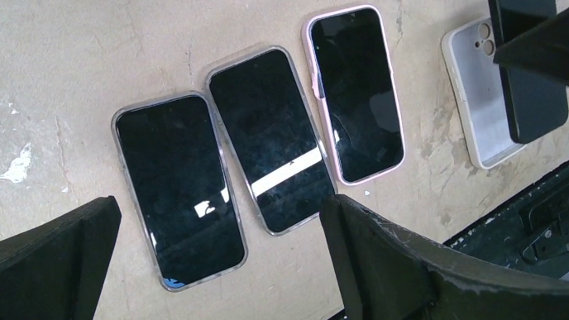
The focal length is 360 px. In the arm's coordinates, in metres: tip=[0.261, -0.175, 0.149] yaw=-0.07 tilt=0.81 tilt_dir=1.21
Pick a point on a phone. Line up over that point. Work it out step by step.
Phone: pixel (538, 107)
Going straight down, the gripper lands at: (180, 165)
Gap right in the picture ≈ 0.296 m
Gap up in the picture ≈ 0.049 m
Picture right, in the arm's axes = (cos(yaw), sin(yaw)) = (cos(-0.07), sin(-0.07)) = (0.998, -0.070)
Picture up, in the arm's axes = (-sin(yaw), cos(yaw)) = (0.070, 0.998)
Move = gap right · picture right + gap up · picture up = 0.296 · (0.998, -0.070) + 0.049 · (0.070, 0.998) = (0.299, 0.028) m
New position = tip + move = (0.261, -0.175) + (0.299, 0.028) = (0.560, -0.147) m
Length of the move = √(0.299² + 0.028²) = 0.300 m
Lined up already (within 0.02 m)? 0.300 ≥ 0.02, so no
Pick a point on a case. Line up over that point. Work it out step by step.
Case: pixel (468, 82)
Going straight down, the gripper lands at: (180, 165)
Gap right in the picture ≈ 0.295 m
Gap up in the picture ≈ 0.077 m
Picture right, in the arm's axes = (cos(yaw), sin(yaw)) = (cos(-0.07), sin(-0.07)) = (0.998, -0.070)
Picture up, in the arm's axes = (-sin(yaw), cos(yaw)) = (0.070, 0.998)
Move = gap right · picture right + gap up · picture up = 0.295 · (0.998, -0.070) + 0.077 · (0.070, 0.998) = (0.300, 0.056) m
New position = tip + move = (0.261, -0.175) + (0.300, 0.056) = (0.561, -0.119) m
Length of the move = √(0.300² + 0.056²) = 0.305 m
Lined up already (within 0.02 m)? 0.305 ≥ 0.02, so no
